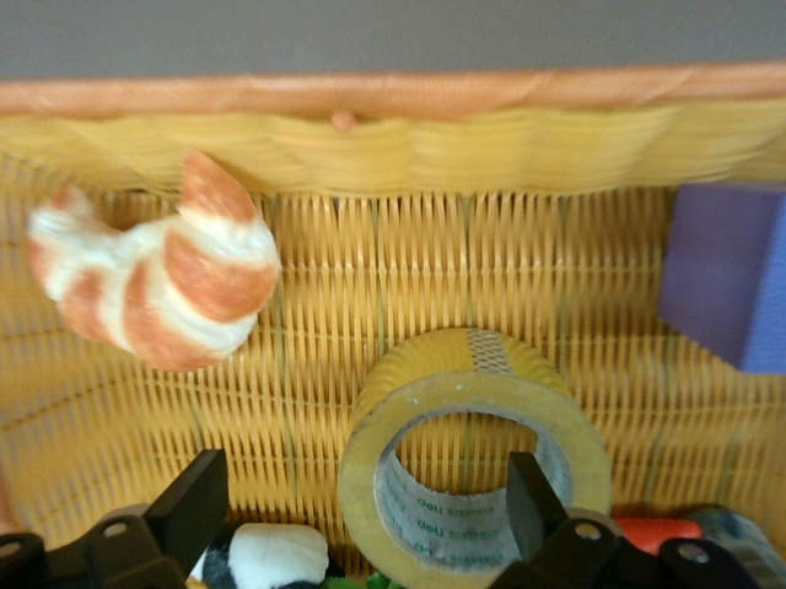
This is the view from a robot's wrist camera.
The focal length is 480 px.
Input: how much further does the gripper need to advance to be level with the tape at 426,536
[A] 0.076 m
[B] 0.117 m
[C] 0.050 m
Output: C
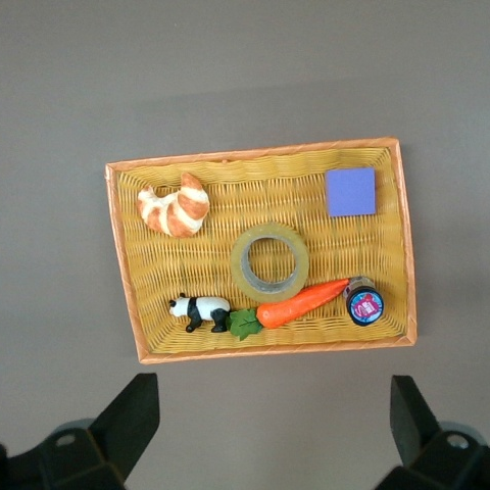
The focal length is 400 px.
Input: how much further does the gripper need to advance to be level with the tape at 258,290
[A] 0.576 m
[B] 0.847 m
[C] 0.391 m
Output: C
